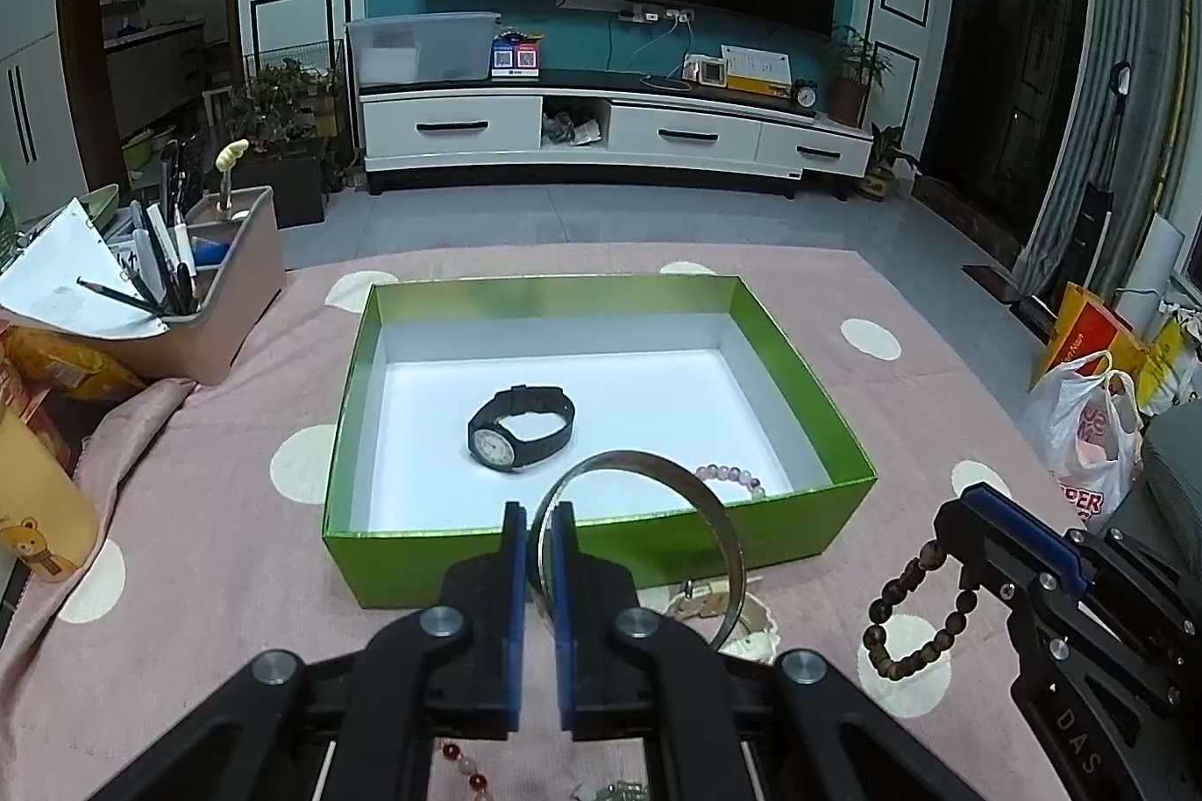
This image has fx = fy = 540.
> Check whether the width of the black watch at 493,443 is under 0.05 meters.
No
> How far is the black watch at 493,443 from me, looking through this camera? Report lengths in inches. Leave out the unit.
12.8
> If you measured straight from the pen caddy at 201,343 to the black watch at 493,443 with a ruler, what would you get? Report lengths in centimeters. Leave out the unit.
24.2
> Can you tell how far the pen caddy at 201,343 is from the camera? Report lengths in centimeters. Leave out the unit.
35.7
